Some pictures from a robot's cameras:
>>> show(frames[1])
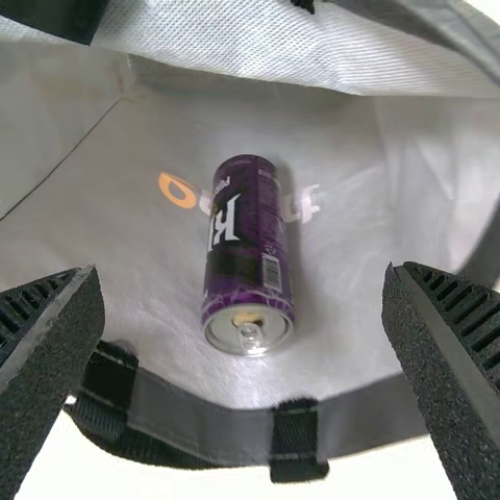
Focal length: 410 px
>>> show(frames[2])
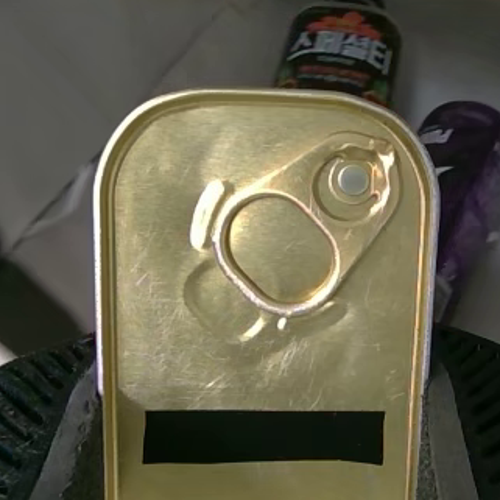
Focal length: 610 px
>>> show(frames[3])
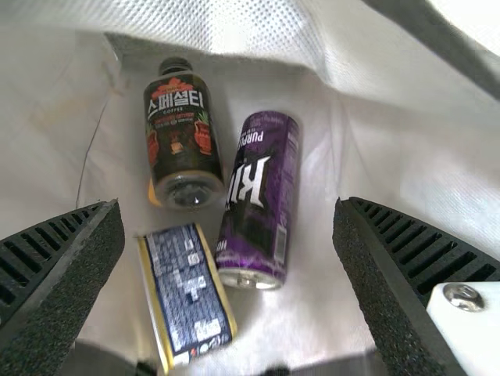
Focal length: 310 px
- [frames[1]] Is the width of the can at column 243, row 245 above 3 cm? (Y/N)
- Y
